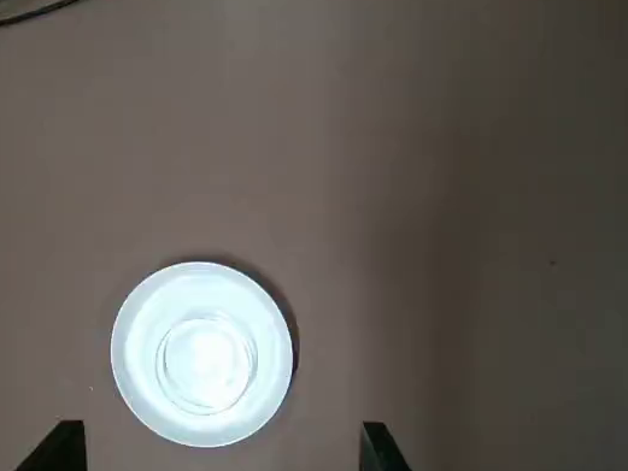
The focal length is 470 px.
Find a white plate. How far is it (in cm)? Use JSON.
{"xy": [201, 337], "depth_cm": 47.3}
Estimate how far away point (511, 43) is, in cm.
41.9
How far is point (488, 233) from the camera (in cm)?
42.9
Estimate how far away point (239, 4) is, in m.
0.455
